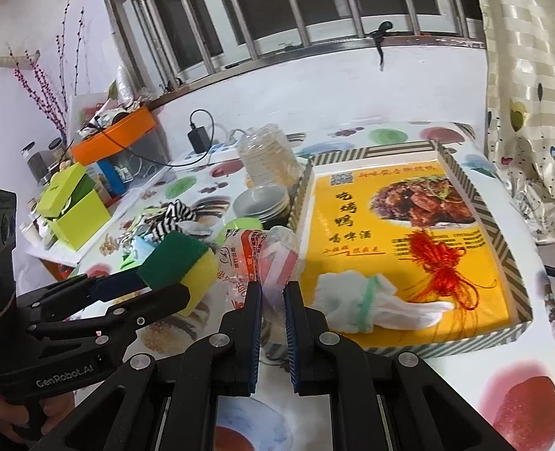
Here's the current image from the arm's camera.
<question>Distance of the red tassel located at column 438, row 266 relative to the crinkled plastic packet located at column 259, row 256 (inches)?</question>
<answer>About 7.5 inches</answer>
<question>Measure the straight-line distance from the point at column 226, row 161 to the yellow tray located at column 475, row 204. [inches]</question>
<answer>About 21.6 inches</answer>
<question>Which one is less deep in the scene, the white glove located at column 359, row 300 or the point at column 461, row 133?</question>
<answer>The white glove located at column 359, row 300</answer>
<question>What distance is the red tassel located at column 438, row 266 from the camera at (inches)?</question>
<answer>About 8.4 inches</answer>
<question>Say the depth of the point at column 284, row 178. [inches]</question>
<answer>About 13.5 inches</answer>
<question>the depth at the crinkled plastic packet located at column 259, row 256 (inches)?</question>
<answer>About 5.0 inches</answer>
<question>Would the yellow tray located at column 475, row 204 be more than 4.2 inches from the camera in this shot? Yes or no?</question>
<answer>Yes</answer>
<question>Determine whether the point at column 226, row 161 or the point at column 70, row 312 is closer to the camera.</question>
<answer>The point at column 70, row 312</answer>
